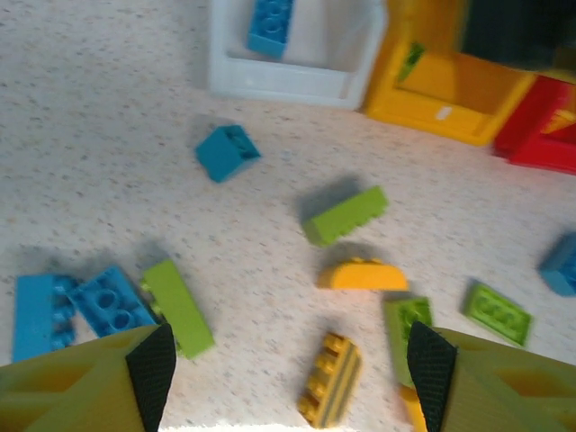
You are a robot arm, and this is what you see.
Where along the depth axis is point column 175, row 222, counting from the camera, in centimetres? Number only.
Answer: 25.9
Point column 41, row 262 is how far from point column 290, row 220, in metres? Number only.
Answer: 0.176
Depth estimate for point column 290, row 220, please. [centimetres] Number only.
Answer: 28.3
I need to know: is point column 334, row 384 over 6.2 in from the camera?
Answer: yep
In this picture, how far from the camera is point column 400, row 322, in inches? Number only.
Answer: 10.8
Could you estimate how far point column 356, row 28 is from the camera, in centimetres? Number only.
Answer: 26.6
